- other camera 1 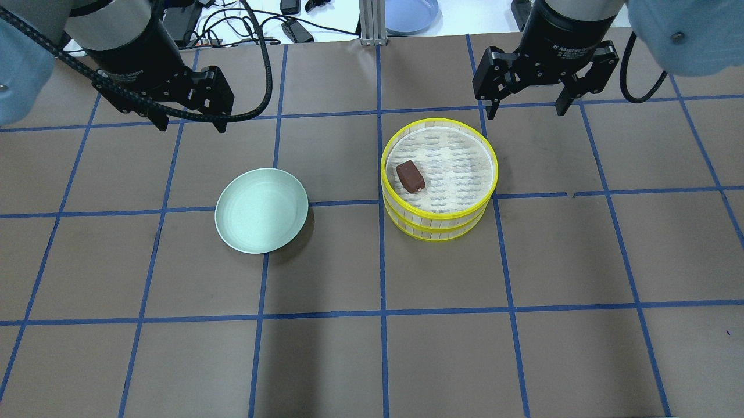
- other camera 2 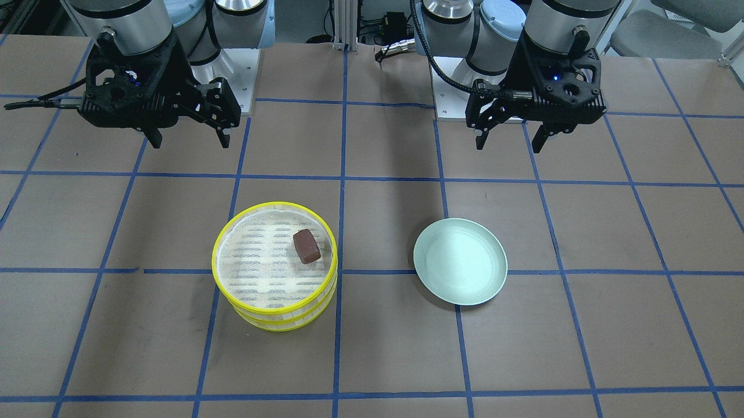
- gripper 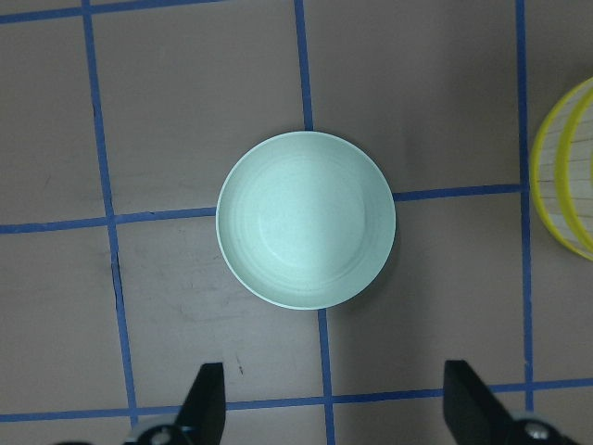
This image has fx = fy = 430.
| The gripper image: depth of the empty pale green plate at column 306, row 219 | 49.7cm |
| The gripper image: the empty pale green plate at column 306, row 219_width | 20.2cm |
